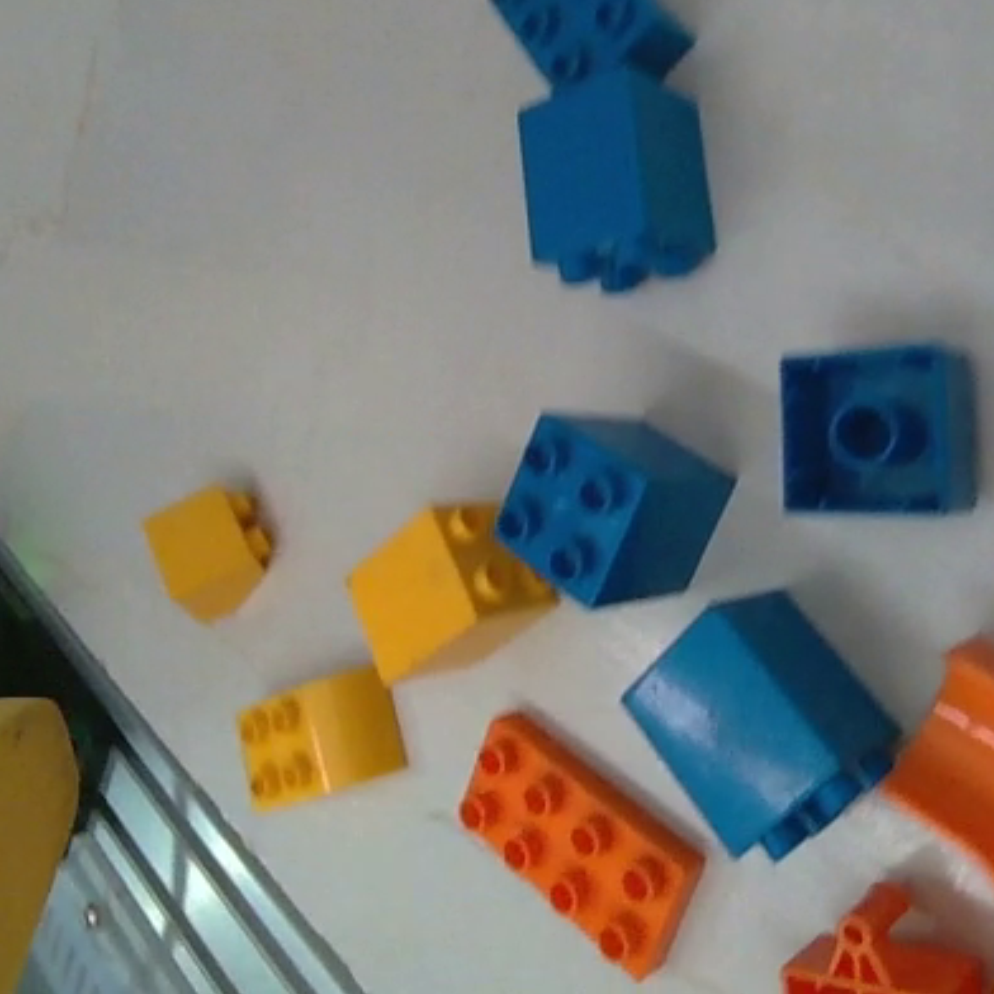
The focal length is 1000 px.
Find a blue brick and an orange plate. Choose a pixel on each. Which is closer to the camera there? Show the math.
Blue brick: at (764, 723), depth ≈ 18.8 cm
Orange plate: at (581, 843), depth ≈ 23.7 cm
Depths: 18.8 < 23.7
Closer to the camera: blue brick
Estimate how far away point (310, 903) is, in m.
0.31
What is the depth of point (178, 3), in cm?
39.4
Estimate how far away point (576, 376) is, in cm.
26.0
